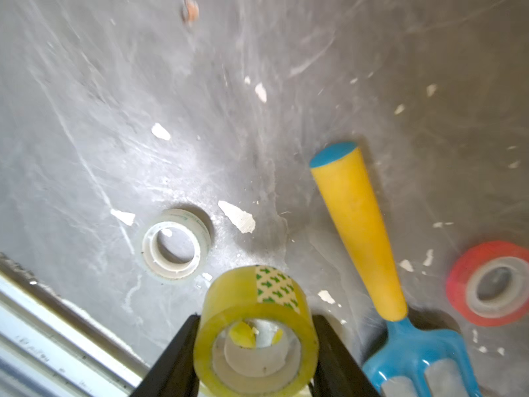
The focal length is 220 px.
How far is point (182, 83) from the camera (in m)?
0.122
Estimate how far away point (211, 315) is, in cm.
6.8
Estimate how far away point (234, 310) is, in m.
0.066
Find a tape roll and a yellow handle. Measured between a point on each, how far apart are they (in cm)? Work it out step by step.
Tape roll: pixel (253, 295), depth ≈ 6.9 cm
Yellow handle: pixel (339, 172), depth ≈ 10.6 cm
Offset in the image plane ≈ 5.7 cm
Depth offset = 10.6 - 6.9 = 3.7 cm
Straight-line distance = √(offset in the image plane² + depth offset²) = √(5.7² + 3.7²) = 6.8 cm
